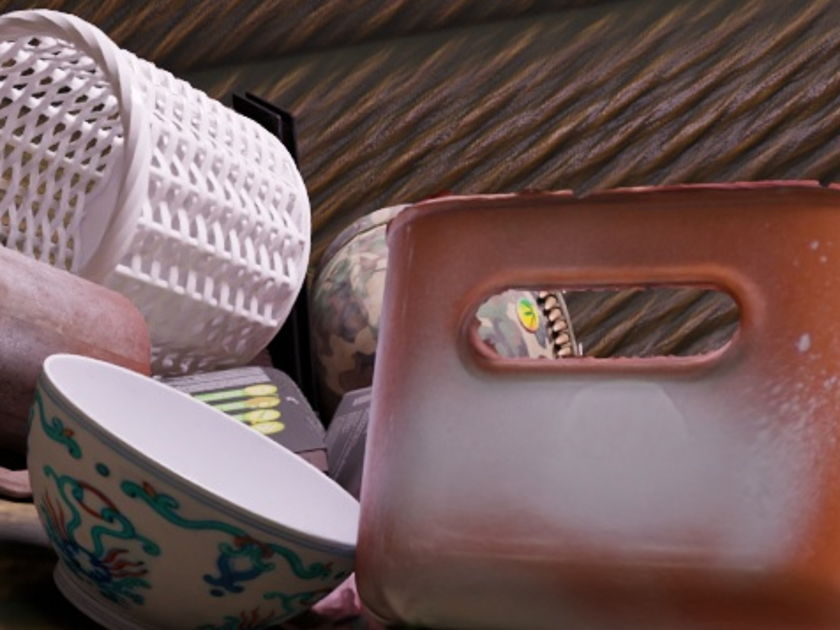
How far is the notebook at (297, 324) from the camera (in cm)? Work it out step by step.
Endpoints: (266, 99), (311, 407)
Real span ≈ 21.6 cm
Span in the image = √((311 - 266)² + (407 - 99)²) = 311 px
Focal length ≈ 1620 px
Depth = focal length · real span / span in the image = 1620 · 21.6 / 311 = 112.5 cm
